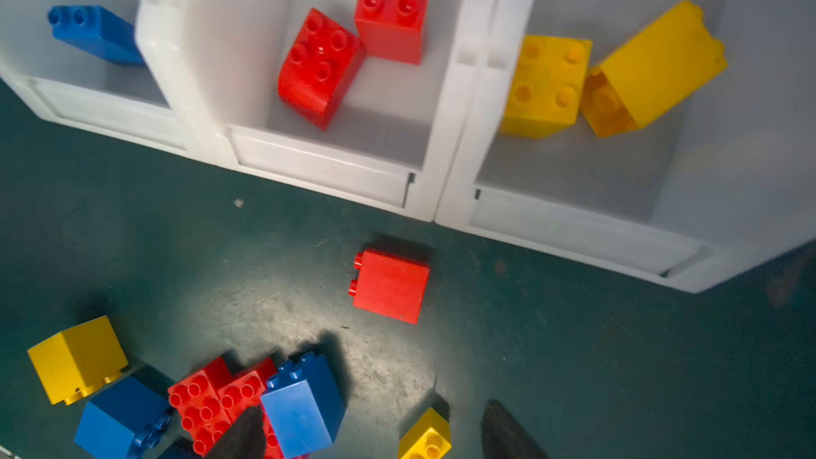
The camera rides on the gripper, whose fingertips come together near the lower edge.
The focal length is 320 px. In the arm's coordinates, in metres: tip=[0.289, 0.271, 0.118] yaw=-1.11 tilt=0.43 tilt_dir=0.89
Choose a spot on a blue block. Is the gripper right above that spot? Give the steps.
Blue block: pixel (301, 398)
Spot straight below the gripper: (393, 315)
Error right in the picture ≈ -0.048 m
Error up in the picture ≈ -0.038 m
Picture right, in the arm's axes = (cos(yaw), sin(yaw)) = (cos(-1.11), sin(-1.11)) = (0.445, -0.896)
Picture up, in the arm's axes = (-sin(yaw), cos(yaw)) = (0.896, 0.445)
Move = error right × picture right + error up × picture up = -0.048 × (0.445, -0.896) + (-0.038) × (0.896, 0.445) = (-0.055, 0.026) m
New position = tip + move = (0.289, 0.271) + (-0.055, 0.026) = (0.234, 0.297) m
Distance to move = √((-0.055)² + 0.026²) = 0.061 m
Lined up (within 0.02 m)? 0.061 ≥ 0.02, so no
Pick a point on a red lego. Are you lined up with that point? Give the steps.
Red lego: pixel (327, 55)
Spot straight below the gripper: (393, 315)
Error right in the picture ≈ -0.032 m
Error up in the picture ≈ 0.136 m
Picture right, in the arm's axes = (cos(yaw), sin(yaw)) = (cos(-1.11), sin(-1.11)) = (0.445, -0.896)
Picture up, in the arm's axes = (-sin(yaw), cos(yaw)) = (0.896, 0.445)
Move = error right × picture right + error up × picture up = -0.032 × (0.445, -0.896) + 0.136 × (0.896, 0.445) = (0.108, 0.089) m
New position = tip + move = (0.289, 0.271) + (0.108, 0.089) = (0.397, 0.360) m
Distance to move = √(0.108² + 0.089²) = 0.140 m
Lined up (within 0.02 m)? 0.140 ≥ 0.02, so no
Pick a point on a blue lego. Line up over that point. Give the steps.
Blue lego: pixel (126, 416)
Spot straight below the gripper: (393, 315)
Error right in the picture ≈ -0.171 m
Error up in the picture ≈ -0.064 m
Picture right, in the arm's axes = (cos(yaw), sin(yaw)) = (cos(-1.11), sin(-1.11)) = (0.445, -0.896)
Picture up, in the arm's axes = (-sin(yaw), cos(yaw)) = (0.896, 0.445)
Move = error right × picture right + error up × picture up = -0.171 × (0.445, -0.896) + (-0.064) × (0.896, 0.445) = (-0.133, 0.125) m
New position = tip + move = (0.289, 0.271) + (-0.133, 0.125) = (0.156, 0.396) m
Distance to move = √((-0.133)² + 0.125²) = 0.183 m
Lined up before the move (within 0.02 m)? 0.183 ≥ 0.02, so no
